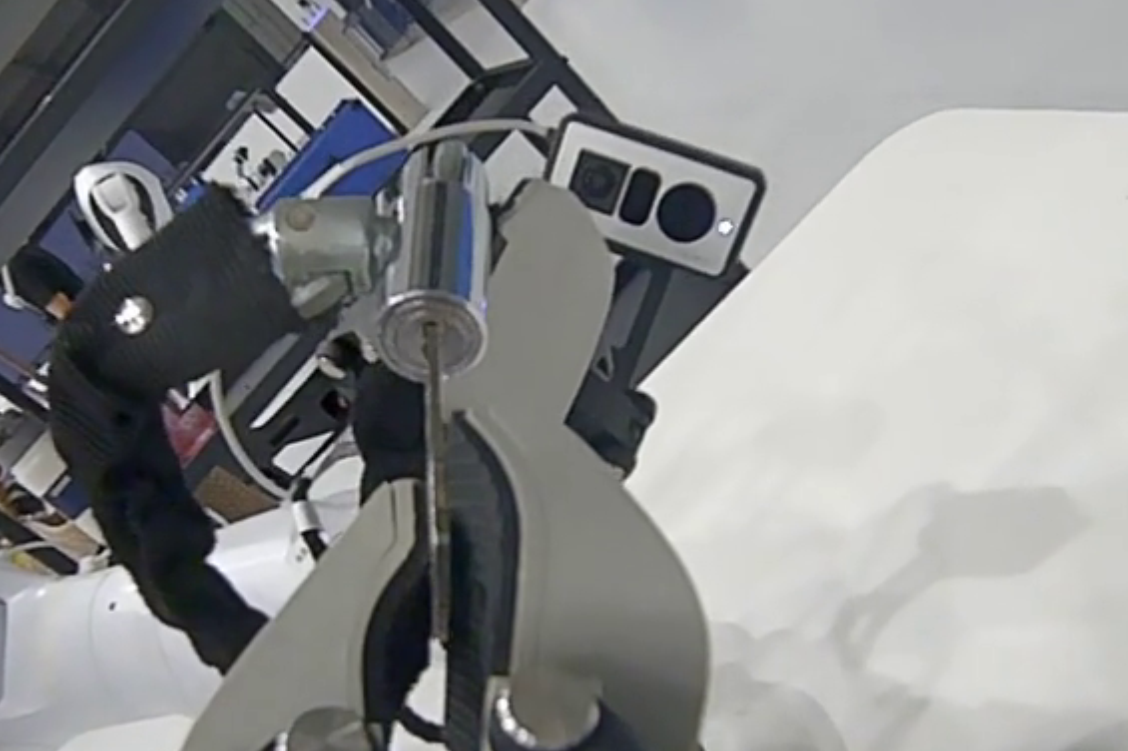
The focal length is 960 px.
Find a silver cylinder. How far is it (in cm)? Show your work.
Position in the image: (442, 252)
Edges: (392, 258), (489, 263)
Size in the image = √((489 - 392)² + (263 - 258)²) = 97 px
Real size ≈ 1.6 cm
Depth = focal length · real size / size in the image = 960 · 1.6 / 97 = 15.8 cm
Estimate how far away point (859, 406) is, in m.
0.507
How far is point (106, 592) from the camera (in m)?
0.463
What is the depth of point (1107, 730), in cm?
30.6
